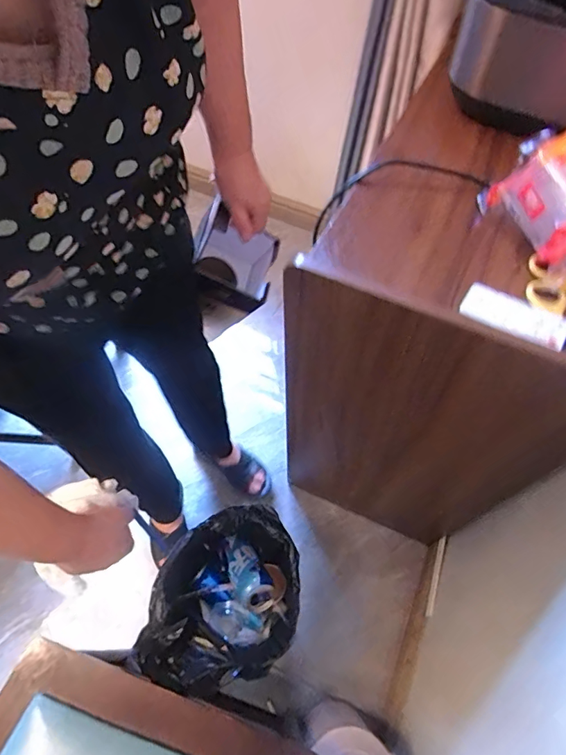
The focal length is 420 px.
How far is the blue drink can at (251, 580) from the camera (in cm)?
79.1
